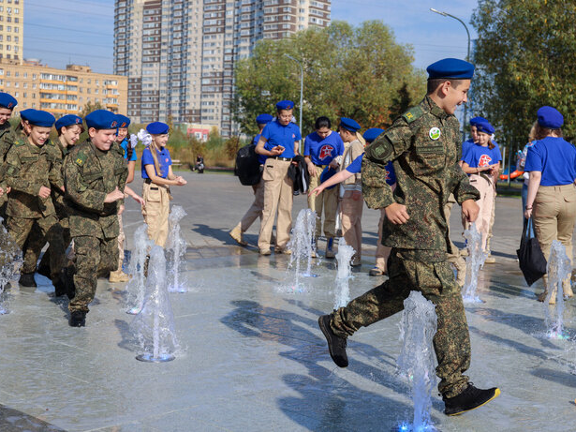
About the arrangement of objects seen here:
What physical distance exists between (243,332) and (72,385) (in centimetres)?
191

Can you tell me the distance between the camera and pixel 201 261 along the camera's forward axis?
10.7 metres

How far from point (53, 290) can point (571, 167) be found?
18.5 ft

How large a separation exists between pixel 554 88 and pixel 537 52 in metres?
2.39

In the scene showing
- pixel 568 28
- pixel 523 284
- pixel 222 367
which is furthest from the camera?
pixel 568 28

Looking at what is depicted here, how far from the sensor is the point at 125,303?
7.71 meters

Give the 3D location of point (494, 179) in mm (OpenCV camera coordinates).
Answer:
(3025, -536, 11275)

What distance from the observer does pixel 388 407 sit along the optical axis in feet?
15.1

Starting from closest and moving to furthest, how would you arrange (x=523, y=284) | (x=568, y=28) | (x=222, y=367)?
1. (x=222, y=367)
2. (x=523, y=284)
3. (x=568, y=28)

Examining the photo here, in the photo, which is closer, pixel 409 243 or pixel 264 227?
pixel 409 243

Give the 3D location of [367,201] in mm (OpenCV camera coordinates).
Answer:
(466, -88, 4492)

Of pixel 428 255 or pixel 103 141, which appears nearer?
pixel 428 255

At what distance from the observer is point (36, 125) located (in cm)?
796

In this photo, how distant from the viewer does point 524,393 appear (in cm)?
498

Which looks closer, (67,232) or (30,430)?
(30,430)

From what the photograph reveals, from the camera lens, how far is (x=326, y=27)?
230 feet

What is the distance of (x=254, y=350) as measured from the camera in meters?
5.87

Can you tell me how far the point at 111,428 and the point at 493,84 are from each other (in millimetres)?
38032

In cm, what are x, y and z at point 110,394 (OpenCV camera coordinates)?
(-109, 109, 472)

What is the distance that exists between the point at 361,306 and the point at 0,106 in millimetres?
5070

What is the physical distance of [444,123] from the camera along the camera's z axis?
15.3 feet

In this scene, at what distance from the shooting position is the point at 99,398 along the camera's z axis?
462cm

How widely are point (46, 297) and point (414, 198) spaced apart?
463 centimetres
